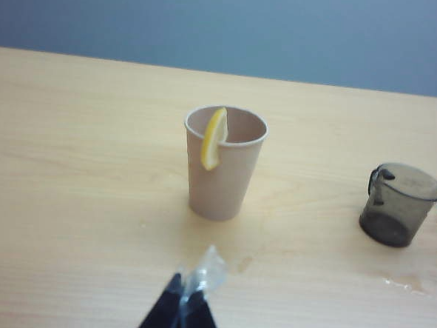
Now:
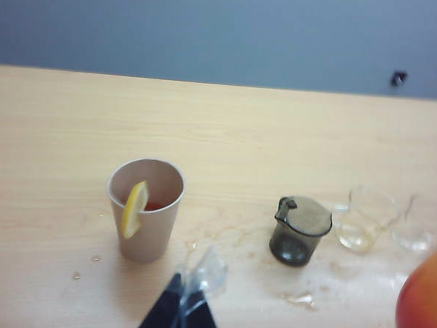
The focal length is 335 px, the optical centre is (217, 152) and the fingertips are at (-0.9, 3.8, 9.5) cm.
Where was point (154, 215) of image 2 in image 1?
[234, 151]
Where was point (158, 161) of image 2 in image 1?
[236, 108]
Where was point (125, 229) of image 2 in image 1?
[205, 160]
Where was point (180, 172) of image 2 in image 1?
[261, 119]
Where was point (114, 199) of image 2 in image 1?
[193, 130]
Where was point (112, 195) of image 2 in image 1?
[190, 126]
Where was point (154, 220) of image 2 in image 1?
[233, 161]
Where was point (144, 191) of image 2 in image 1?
[225, 120]
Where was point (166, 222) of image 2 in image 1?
[245, 169]
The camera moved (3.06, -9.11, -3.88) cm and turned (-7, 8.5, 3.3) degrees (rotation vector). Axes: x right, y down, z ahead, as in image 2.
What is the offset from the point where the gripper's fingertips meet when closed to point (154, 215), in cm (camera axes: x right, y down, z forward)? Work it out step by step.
In image 1: (234, 151)
Lens distortion: small
With the camera's turn undone = (234, 151) rotated by (7, -8.5, -3.3) degrees = (183, 110)
Shift in y = 110 - 215 = -105 px
Pixels from centre = 110 - 152 = -42 px
Depth = (focal length · move down - pixels from centre · move ahead) / shift = (335 · (-9.11) - (-42) · (-3.88)) / (-105) = (-3051.85 - 162.96) / (-105) = -3214.81 / (-105) = 30.6 cm
Right of the camera = (x - centre x) · depth / focal length = (154 - 217) · 30.6 / 335 = -5.8 cm
Down from the camera = (y - centre y) · depth / focal length = (215 - 152) · 30.6 / 335 = 5.8 cm
From the fingertips = (right, down, depth) - fingertips = (-5.8, 5.8, 30.6) - (-0.9, 3.8, 9.5) = (-4.9, 2.0, 21.1) cm
Between the fingers? no
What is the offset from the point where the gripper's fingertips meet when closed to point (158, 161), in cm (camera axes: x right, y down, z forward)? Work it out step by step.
In image 1: (236, 108)
Lens distortion: small
With the camera's turn undone = (236, 108) rotated by (7, -8.5, -3.3) degrees = (182, 66)
Shift in y = 66 - 161 = -95 px
Pixels from centre = 66 - 152 = -86 px
Depth = (focal length · move down - pixels from centre · move ahead) / shift = (335 · (-9.11) - (-86) · (-3.88)) / (-95) = (-3051.85 - 333.68) / (-95) = -3385.53 / (-95) = 35.6 cm
Right of the camera = (x - centre x) · depth / focal length = (158 - 217) · 35.6 / 335 = -6.3 cm
Down from the camera = (y - centre y) · depth / focal length = (161 - 152) · 35.6 / 335 = 1.0 cm
From the fingertips = (right, down, depth) - fingertips = (-6.3, 1.0, 35.6) - (-0.9, 3.8, 9.5) = (-5.4, -2.8, 26.1) cm
Between the fingers? no
